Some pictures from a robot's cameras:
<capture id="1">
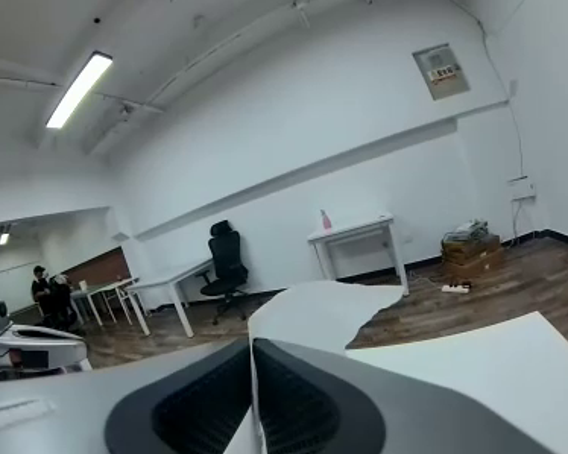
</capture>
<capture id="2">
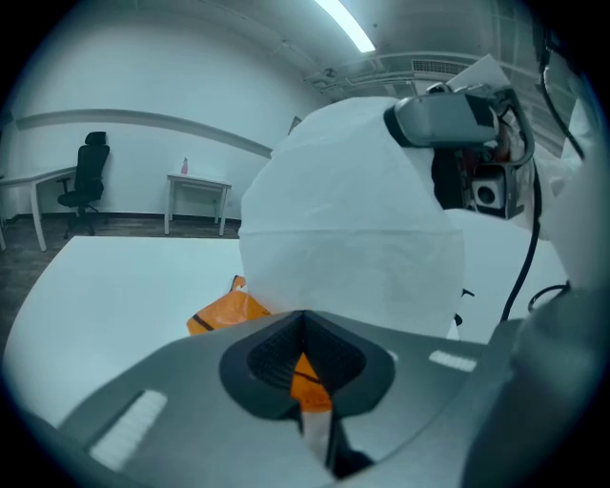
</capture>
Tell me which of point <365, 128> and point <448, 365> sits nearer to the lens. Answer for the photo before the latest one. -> For point <365, 128> versus point <448, 365>, closer to the camera is point <448, 365>.
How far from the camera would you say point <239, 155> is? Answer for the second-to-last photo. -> The range from the camera to point <239, 155> is 2.39 m.
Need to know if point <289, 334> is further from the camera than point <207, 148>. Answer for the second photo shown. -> no
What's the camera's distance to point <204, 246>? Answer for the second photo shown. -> Along the camera's viewing axis, point <204, 246> is 0.28 m out.
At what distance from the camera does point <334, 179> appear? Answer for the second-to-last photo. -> The distance from the camera to point <334, 179> is 2.22 m.
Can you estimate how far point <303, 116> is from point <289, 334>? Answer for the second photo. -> Point <303, 116> lies at a distance from point <289, 334> of about 2.82 m.
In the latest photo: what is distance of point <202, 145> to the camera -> In camera coordinates, point <202, 145> has a depth of 1.41 m.
